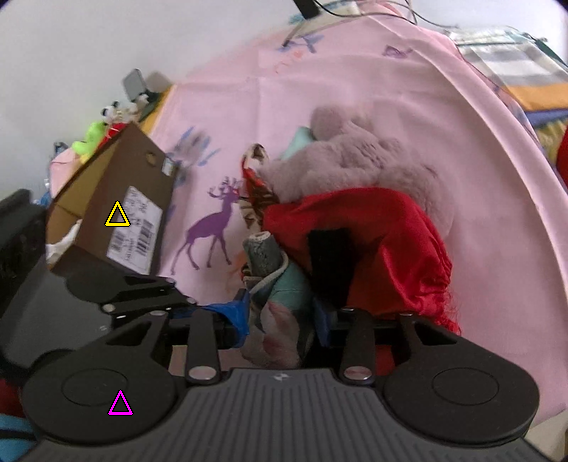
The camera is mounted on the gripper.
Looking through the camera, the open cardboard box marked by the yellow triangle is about 252 mm away.
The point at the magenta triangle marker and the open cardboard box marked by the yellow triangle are 261 mm apart.
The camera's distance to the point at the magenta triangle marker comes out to 43 mm.
